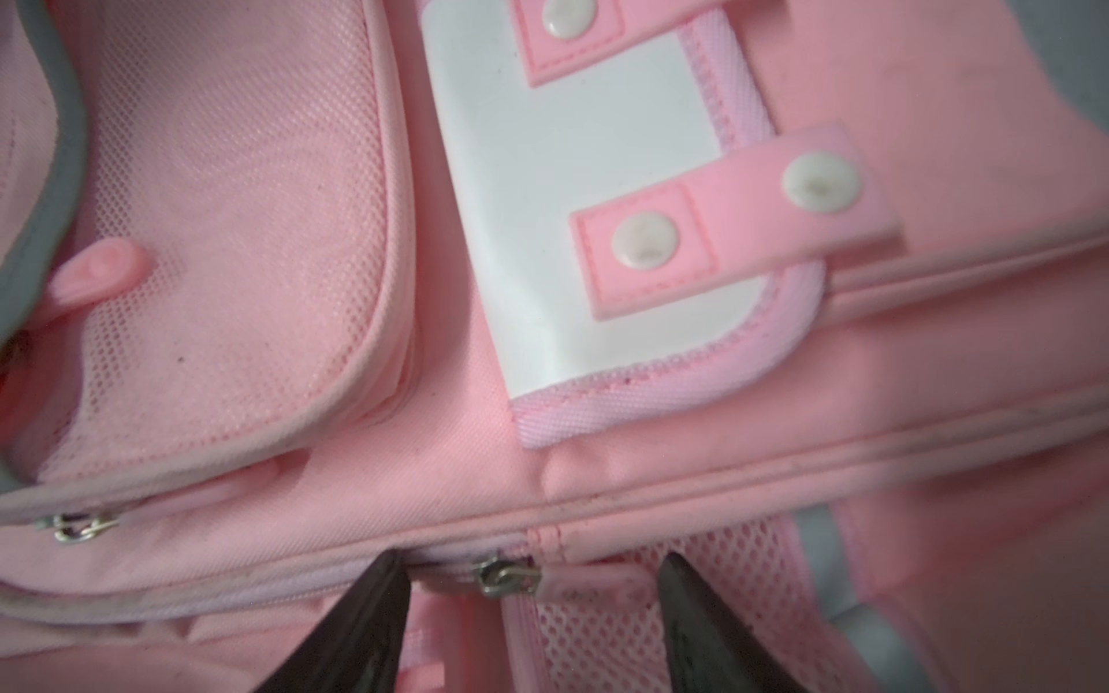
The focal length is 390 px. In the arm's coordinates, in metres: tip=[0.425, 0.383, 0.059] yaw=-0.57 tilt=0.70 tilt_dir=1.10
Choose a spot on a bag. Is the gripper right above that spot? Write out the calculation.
Bag: pixel (776, 311)
Spot straight below the gripper: (530, 567)
Gap right in the picture ≈ 0.051 m
Gap up in the picture ≈ 0.050 m
Picture right, in the arm's axes = (cos(yaw), sin(yaw)) = (cos(-0.57), sin(-0.57)) = (0.842, -0.540)
Picture up, in the arm's axes = (-sin(yaw), cos(yaw)) = (0.540, 0.842)
Move = gap right · picture right + gap up · picture up = 0.051 · (0.842, -0.540) + 0.050 · (0.540, 0.842) = (0.070, 0.015) m
New position = tip + move = (0.425, 0.383) + (0.070, 0.015) = (0.495, 0.398) m
Length of the move = √(0.070² + 0.015²) = 0.072 m
Lined up (within 0.02 m)? 0.072 ≥ 0.02, so no
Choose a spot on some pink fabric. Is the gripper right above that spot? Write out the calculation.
Pink fabric: pixel (745, 232)
Spot straight below the gripper: (530, 567)
Gap right in the picture ≈ 0.045 m
Gap up in the picture ≈ 0.065 m
Picture right, in the arm's axes = (cos(yaw), sin(yaw)) = (cos(-0.57), sin(-0.57)) = (0.842, -0.540)
Picture up, in the arm's axes = (-sin(yaw), cos(yaw)) = (0.540, 0.842)
Move = gap right · picture right + gap up · picture up = 0.045 · (0.842, -0.540) + 0.065 · (0.540, 0.842) = (0.073, 0.030) m
New position = tip + move = (0.425, 0.383) + (0.073, 0.030) = (0.498, 0.413) m
Length of the move = √(0.073² + 0.030²) = 0.079 m
Lined up (within 0.02 m)? 0.079 ≥ 0.02, so no
